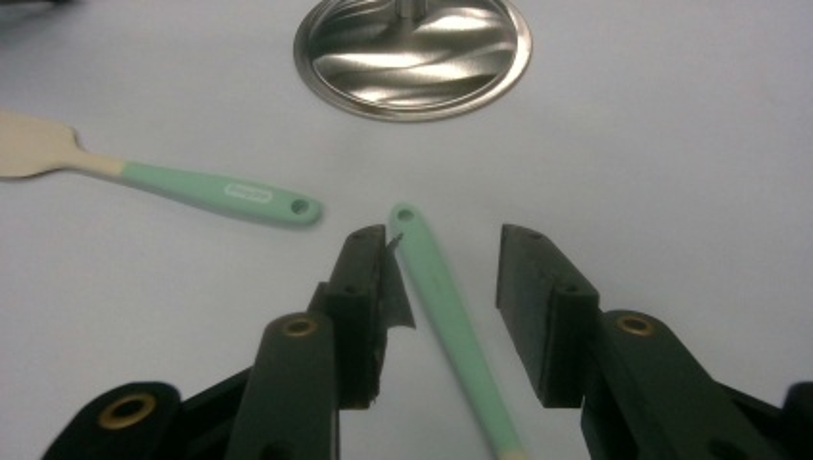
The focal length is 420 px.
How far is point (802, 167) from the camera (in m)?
0.205
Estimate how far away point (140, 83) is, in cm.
25.3
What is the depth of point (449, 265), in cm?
18.4
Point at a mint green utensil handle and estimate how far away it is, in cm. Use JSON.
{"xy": [246, 198], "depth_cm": 20.5}
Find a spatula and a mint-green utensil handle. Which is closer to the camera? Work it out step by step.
Spatula: pixel (41, 148), depth ≈ 22.5 cm
Mint-green utensil handle: pixel (430, 275), depth ≈ 17.5 cm
Comparison: 17.5 < 22.5
Answer: mint-green utensil handle
